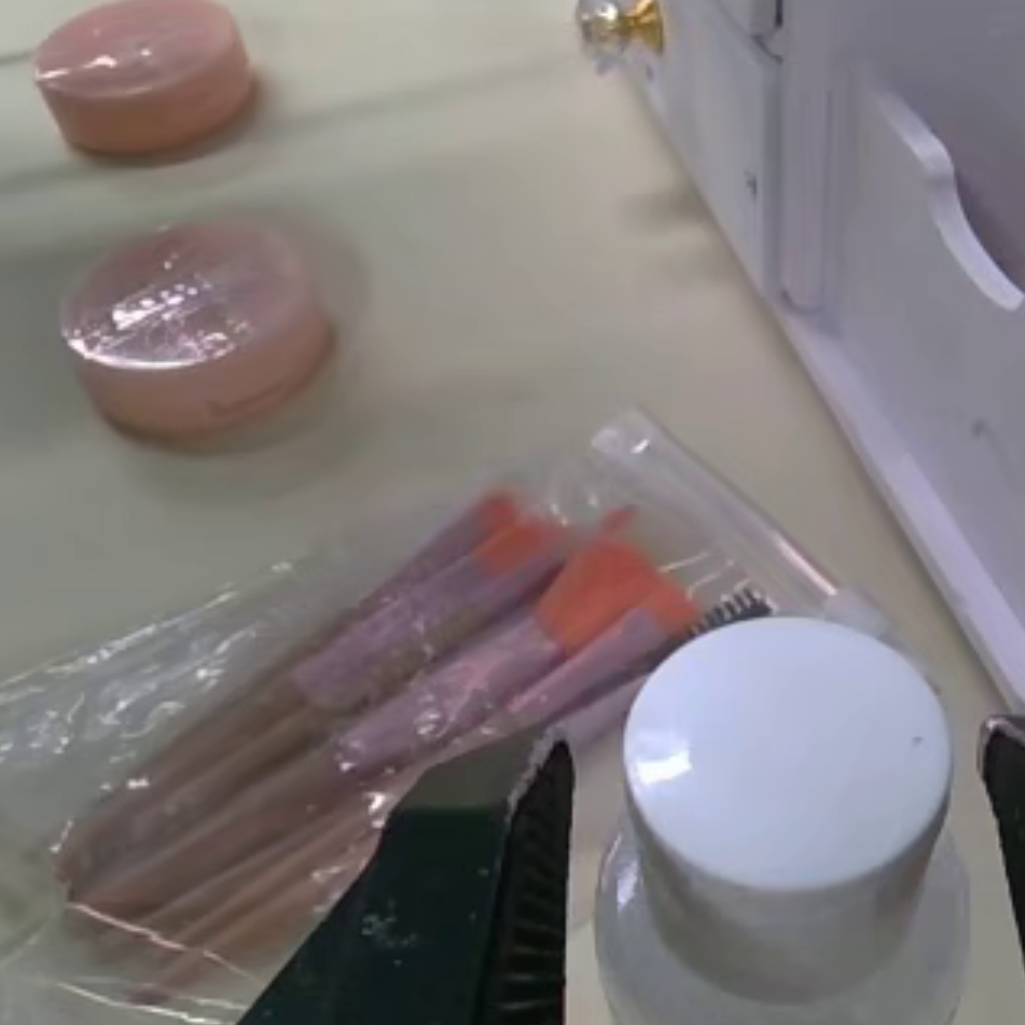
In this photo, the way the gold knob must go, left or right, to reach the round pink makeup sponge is left.
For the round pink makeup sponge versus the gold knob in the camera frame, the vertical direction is down.
